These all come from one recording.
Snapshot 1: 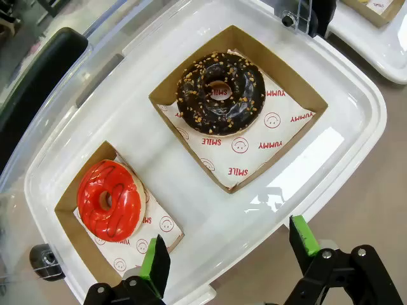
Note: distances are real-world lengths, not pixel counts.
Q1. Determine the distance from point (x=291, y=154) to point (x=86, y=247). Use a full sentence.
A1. The straight-line distance between point (x=291, y=154) and point (x=86, y=247) is 27.1 centimetres.

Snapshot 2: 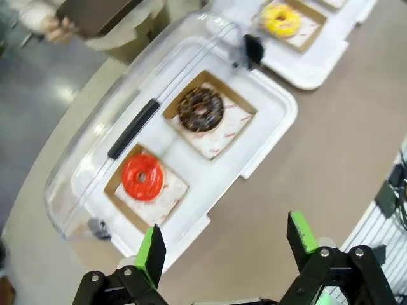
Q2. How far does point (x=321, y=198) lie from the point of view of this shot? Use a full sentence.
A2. The camera's distance to point (x=321, y=198) comes out to 40.2 centimetres.

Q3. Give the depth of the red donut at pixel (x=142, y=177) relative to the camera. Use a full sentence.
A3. The distance between the lens and the red donut at pixel (x=142, y=177) is 43.5 centimetres.

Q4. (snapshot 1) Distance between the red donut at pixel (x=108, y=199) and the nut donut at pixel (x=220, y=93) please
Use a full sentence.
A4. As the crow flies, the red donut at pixel (x=108, y=199) to the nut donut at pixel (x=220, y=93) is 17.3 centimetres.

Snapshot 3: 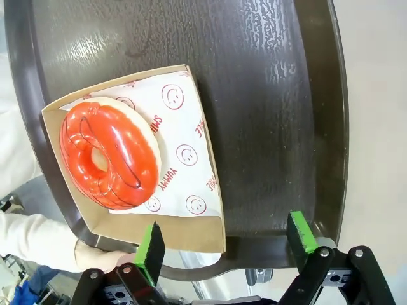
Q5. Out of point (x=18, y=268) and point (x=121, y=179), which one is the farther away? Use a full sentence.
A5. Between point (x=18, y=268) and point (x=121, y=179), the more distant from the lens is point (x=18, y=268).

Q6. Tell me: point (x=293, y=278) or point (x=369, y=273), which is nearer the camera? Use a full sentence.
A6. Between point (x=293, y=278) and point (x=369, y=273), the one more in the foreground is point (x=369, y=273).

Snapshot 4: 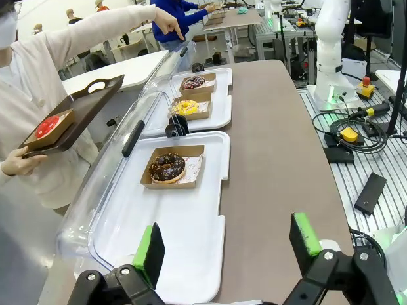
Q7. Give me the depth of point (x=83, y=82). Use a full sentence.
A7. The z-distance from the camera to point (x=83, y=82) is 160.0 centimetres.

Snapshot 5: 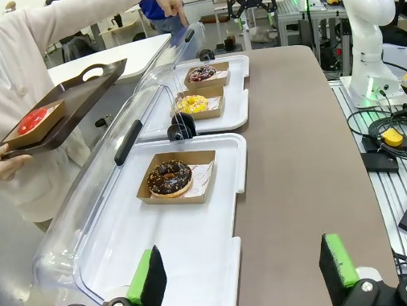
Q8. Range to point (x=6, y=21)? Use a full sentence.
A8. The range from the camera to point (x=6, y=21) is 57.3 centimetres.

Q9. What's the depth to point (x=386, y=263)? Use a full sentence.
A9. Judging by eye, point (x=386, y=263) is 36.3 centimetres from the camera.

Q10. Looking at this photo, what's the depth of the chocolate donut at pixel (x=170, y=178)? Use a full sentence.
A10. Along the camera's viewing axis, the chocolate donut at pixel (x=170, y=178) is 57.8 centimetres out.

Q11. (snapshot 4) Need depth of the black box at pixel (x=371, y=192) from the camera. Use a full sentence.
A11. From where the picture was taken, the black box at pixel (x=371, y=192) is about 56.0 centimetres away.

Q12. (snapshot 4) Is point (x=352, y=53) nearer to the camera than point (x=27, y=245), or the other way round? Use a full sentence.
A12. Measured from the camera, the closer of point (x=27, y=245) and point (x=352, y=53) is point (x=27, y=245).

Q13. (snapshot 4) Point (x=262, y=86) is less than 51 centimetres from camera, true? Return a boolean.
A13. False

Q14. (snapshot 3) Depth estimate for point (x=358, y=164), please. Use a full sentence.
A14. Seen from the camera, point (x=358, y=164) lies at a depth of 34.4 centimetres.

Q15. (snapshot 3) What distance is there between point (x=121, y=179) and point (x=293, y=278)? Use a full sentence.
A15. Going straight from point (x=121, y=179) to point (x=293, y=278) covers 52.6 centimetres.

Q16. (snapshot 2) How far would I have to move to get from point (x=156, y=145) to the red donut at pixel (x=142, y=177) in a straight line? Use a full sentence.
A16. The distance separating point (x=156, y=145) and the red donut at pixel (x=142, y=177) is roughly 7.6 centimetres.

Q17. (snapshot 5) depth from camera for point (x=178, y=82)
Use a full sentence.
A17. The z-distance from the camera to point (x=178, y=82) is 96.8 centimetres.

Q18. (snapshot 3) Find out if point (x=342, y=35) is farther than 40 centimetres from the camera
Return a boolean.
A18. False

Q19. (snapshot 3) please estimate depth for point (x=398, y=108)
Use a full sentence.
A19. From where the picture was taken, point (x=398, y=108) is about 28.3 centimetres away.

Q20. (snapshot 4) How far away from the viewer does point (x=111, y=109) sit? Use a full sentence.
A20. Point (x=111, y=109) lies at roughly 182.4 centimetres from the camera.

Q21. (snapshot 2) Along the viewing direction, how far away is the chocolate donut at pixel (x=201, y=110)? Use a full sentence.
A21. The camera is separated from the chocolate donut at pixel (x=201, y=110) by 43.9 centimetres.

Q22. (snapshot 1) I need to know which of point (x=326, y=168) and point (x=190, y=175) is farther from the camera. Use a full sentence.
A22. Of point (x=326, y=168) and point (x=190, y=175), the one with the larger depth is point (x=190, y=175).

